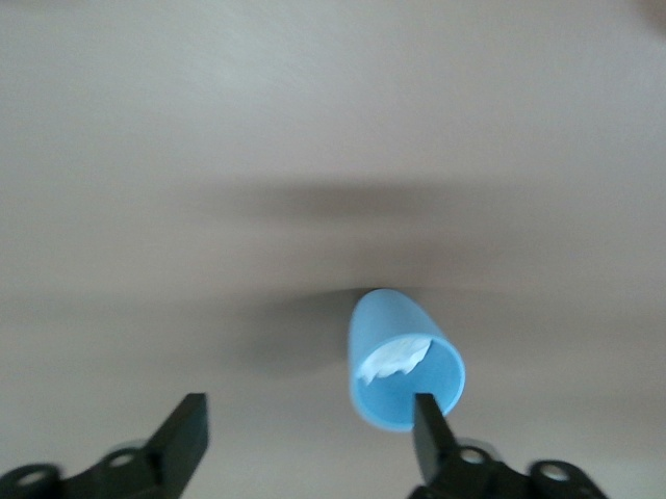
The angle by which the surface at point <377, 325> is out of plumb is 7°.
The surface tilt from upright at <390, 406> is 5°.
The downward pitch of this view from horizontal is 71°.
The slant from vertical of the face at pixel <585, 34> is 90°.
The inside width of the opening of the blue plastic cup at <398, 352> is 7 centimeters.
